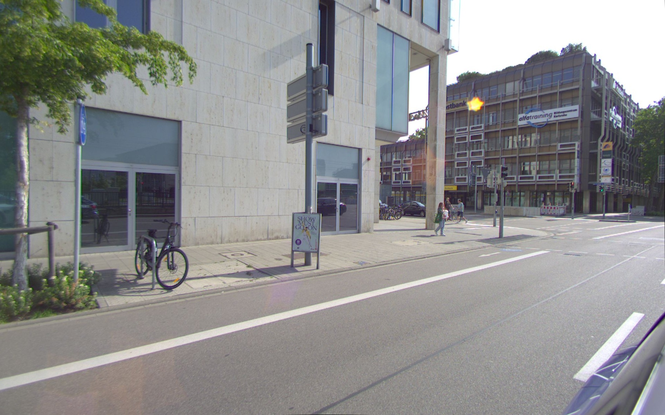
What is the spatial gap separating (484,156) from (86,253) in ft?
182

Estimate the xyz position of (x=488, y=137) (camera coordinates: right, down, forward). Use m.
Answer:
(25.88, -10.28, 55.49)

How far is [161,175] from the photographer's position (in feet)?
31.8

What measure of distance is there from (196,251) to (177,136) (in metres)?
3.32

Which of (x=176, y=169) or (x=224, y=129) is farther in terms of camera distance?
(x=224, y=129)

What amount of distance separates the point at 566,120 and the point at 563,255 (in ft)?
152

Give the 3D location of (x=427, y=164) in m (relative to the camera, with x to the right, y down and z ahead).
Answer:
(5.63, -2.11, 19.37)

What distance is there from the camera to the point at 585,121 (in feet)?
148

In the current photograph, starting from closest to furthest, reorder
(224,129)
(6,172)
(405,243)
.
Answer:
(6,172) < (224,129) < (405,243)

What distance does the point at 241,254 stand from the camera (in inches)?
359

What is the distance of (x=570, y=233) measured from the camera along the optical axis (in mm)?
16896

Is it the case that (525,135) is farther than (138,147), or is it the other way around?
(525,135)

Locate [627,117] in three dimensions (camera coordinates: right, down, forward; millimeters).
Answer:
(45205, -12450, 51871)

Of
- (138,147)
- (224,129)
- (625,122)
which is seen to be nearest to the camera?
(138,147)

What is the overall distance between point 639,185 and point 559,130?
99.5 feet

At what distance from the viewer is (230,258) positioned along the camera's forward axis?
27.9 feet

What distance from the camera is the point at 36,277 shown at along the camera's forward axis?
5718 millimetres

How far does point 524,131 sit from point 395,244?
48.5 m

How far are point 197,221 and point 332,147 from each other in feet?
19.9

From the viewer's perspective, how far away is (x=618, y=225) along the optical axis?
22026 mm

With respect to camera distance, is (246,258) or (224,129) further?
(224,129)

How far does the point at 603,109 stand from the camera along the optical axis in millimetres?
48968

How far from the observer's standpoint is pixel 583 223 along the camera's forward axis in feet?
75.8
